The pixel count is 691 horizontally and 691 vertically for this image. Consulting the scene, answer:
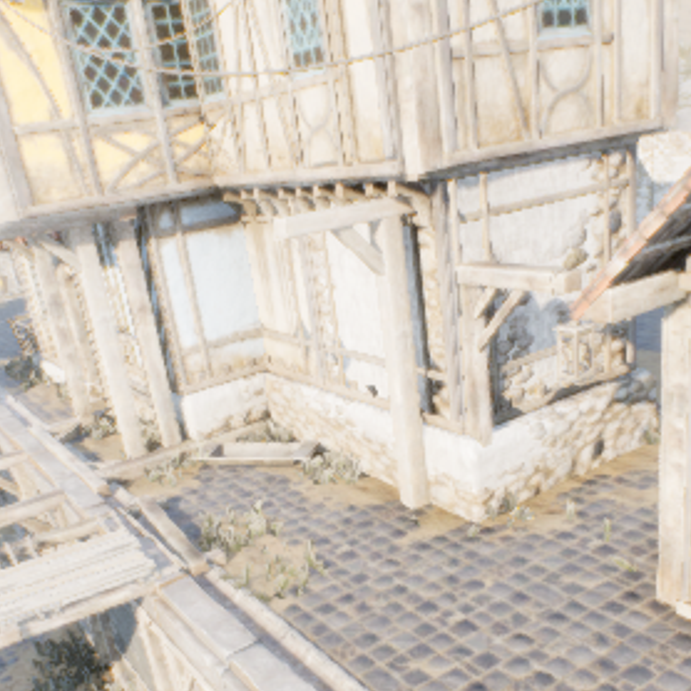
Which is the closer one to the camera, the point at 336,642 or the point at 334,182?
the point at 336,642

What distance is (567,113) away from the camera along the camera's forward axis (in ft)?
30.4

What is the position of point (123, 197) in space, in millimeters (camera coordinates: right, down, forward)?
(-3007, -1895, 11163)

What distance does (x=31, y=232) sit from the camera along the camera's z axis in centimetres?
1112

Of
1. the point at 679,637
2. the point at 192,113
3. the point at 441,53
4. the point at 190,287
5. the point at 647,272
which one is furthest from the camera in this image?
the point at 190,287

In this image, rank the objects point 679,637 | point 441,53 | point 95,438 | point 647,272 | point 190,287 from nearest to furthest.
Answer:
point 647,272
point 679,637
point 441,53
point 190,287
point 95,438

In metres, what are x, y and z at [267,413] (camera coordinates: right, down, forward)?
(-1.31, 1.23, 13.29)

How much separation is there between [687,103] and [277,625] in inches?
1199

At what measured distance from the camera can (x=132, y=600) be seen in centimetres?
928

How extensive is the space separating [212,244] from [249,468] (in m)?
3.51

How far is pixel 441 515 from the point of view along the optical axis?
9.58m

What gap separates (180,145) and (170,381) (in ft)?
12.0

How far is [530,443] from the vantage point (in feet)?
31.5

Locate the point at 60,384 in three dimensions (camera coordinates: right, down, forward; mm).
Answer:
(-6343, 976, 17762)

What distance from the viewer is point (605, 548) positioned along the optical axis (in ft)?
27.4

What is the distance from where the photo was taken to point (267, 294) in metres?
12.8

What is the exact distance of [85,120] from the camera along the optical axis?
10.8 meters

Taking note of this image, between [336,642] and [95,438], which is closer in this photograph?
[336,642]

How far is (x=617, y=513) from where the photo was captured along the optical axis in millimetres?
9060

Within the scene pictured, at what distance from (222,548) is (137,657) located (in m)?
2.72

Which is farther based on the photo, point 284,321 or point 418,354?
point 284,321

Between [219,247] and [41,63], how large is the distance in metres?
3.49

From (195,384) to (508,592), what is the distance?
6639mm
